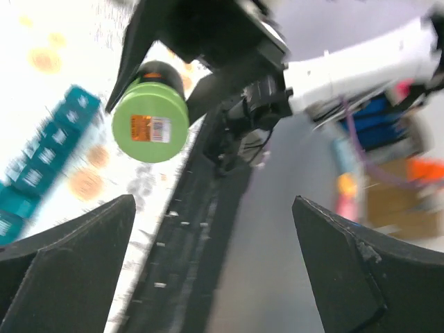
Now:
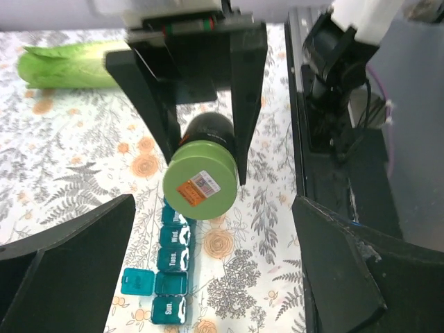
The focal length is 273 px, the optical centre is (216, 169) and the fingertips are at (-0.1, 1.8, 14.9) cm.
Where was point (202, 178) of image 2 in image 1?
[162, 124]
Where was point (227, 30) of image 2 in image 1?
[266, 34]
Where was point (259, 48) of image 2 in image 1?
[276, 67]
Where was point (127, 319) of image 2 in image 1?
out of view
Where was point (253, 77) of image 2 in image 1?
[247, 80]
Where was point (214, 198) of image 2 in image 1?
[155, 145]
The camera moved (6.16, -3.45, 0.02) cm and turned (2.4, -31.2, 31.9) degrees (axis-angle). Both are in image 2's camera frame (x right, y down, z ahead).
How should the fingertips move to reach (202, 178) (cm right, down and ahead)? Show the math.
Match in image 1: (162, 124)
Lens distortion: small
Corrected for the turn = (162, 124) rotated by (-2.4, 31.2, -31.9) degrees = (294, 129)
Parallax in x = 294 - 202 = 92 px
Pixels from centre = 294 - 216 = 78 px
Depth = (focal length * move right - pixels from centre * move ahead) / parallax = (273 * 6.16 - 78 * 0.02) / 92 = (1681.68 - 1.56) / 92 = 1680.12 / 92 = 18.3 cm
Right of the camera = (x - centre x) * depth / focal length = (202 - 216) * 18.3 / 273 = -0.9 cm
Down from the camera = (y - centre y) * depth / focal length = (178 - 169) * 18.3 / 273 = 0.6 cm
Offset = (right, down, depth) - fingertips = (-0.9, 0.6, 18.3) - (-0.1, 1.8, 14.9) = (-0.8, -1.2, 3.4) cm
Would the fingertips close on that exact spot? no
